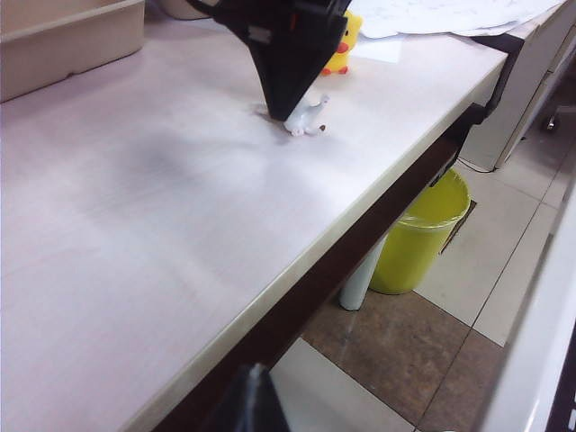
**I need the actual distance from point (312, 294) to the yellow bin at (418, 234), not the on-screen one. (Unit: cm) Round it. Answer in a sentence.**
It's about 63 centimeters.

**What depth would a depth sensor at the camera report for the yellow bin at (418, 234), in cm? Round it. Tell me briefly.**
Approximately 88 centimeters.

**From this vantage point, how far off is point (499, 255), in cm? Round it. Tell me briefly.**
118 centimeters.

